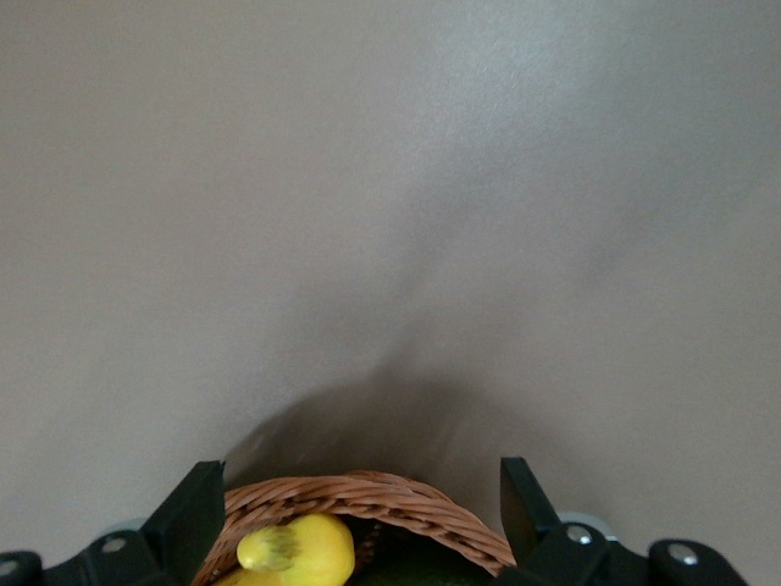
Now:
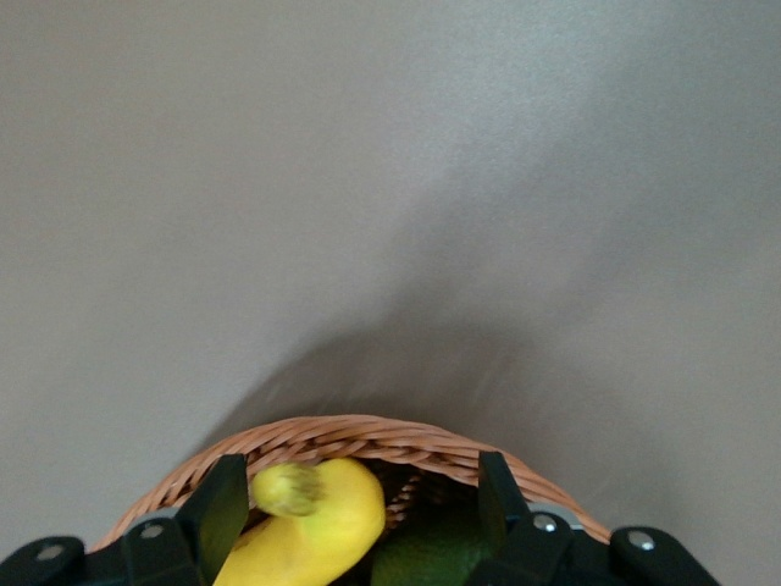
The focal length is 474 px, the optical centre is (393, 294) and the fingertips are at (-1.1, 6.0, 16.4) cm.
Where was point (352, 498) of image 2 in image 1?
[324, 550]
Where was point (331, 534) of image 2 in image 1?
[306, 580]
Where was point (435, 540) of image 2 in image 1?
[400, 579]
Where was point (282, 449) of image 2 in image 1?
[265, 507]
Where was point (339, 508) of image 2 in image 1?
[313, 560]
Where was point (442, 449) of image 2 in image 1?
[401, 506]
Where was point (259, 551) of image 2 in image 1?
out of view
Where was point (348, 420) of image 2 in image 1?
[322, 481]
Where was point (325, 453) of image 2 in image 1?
[301, 510]
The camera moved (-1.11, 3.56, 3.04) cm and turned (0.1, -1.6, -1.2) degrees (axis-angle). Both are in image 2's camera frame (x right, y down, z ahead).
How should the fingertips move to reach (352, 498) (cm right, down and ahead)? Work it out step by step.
Match in image 1: (324, 550)
Lens distortion: small
With the camera's turn undone = (324, 550) rotated by (-0.1, 1.6, 1.2) degrees = (332, 549)
Disparity in y = 549 − 498 = 51 px
Pixels from centre = 549 − 294 = 255 px
Depth = (focal length × move down − pixels from centre × move ahead) ÷ disparity = (474 × 3.56 − 255 × 3.04) ÷ 51 = (1687.44 − 775.2) ÷ 51 = 912.24 ÷ 51 = 17.9 cm
Right of the camera = (x − centre x) × depth ÷ focal length = (352 − 393) × 17.9 ÷ 474 = -1.5 cm
Down from the camera = (y − centre y) × depth ÷ focal length = (498 − 294) × 17.9 ÷ 474 = 7.7 cm
From the fingertips = (right, down, depth) − fingertips = (-1.5, 7.7, 17.9) − (-1.1, 6.0, 16.4) = (-0.4, 1.7, 1.5) cm
Would the fingertips close on that exact spot? no
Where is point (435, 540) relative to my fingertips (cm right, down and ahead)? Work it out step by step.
Match in image 1: (400, 579)
Lens distortion: small
With the camera's turn undone = (400, 579) rotated by (-0.1, 1.6, 1.2) degrees = (407, 581)
Disparity in y = 581 − 540 = 41 px
Pixels from centre = 581 − 294 = 287 px
Depth = (focal length × move down − pixels from centre × move ahead) ÷ disparity = (474 × 3.56 − 287 × 3.04) ÷ 41 = (1687.44 − 872.48) ÷ 41 = 814.96 ÷ 41 = 19.9 cm
Right of the camera = (x − centre x) × depth ÷ focal length = (435 − 393) × 19.9 ÷ 474 = 1.8 cm
Down from the camera = (y − centre y) × depth ÷ focal length = (540 − 294) × 19.9 ÷ 474 = 10.3 cm
From the fingertips = (right, down, depth) − fingertips = (1.8, 10.3, 19.9) − (-1.1, 6.0, 16.4) = (2.9, 4.3, 3.5) cm
Would the fingertips close on that exact spot? no
